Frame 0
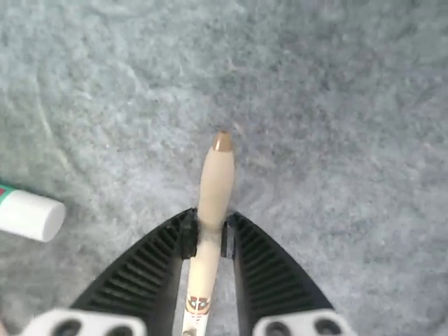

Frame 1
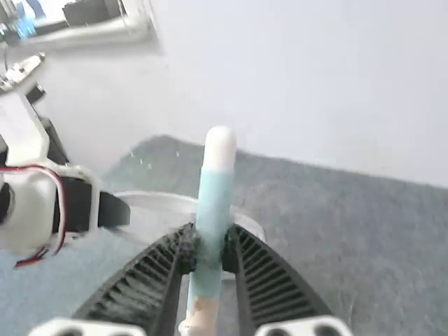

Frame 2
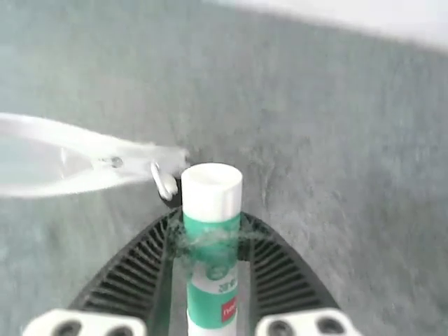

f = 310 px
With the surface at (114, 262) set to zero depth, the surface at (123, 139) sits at 303 mm.
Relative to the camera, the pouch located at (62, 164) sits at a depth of 194 mm.
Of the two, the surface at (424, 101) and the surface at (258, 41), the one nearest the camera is the surface at (424, 101).
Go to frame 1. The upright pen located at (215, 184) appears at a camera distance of 123 mm.
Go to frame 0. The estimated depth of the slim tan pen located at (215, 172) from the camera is 119 mm.
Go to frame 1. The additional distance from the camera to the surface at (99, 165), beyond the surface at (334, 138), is 580 mm.
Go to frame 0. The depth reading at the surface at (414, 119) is 138 mm.
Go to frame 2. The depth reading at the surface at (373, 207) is 324 mm.
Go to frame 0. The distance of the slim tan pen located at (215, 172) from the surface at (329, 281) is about 97 mm.
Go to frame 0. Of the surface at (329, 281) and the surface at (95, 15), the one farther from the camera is the surface at (329, 281).
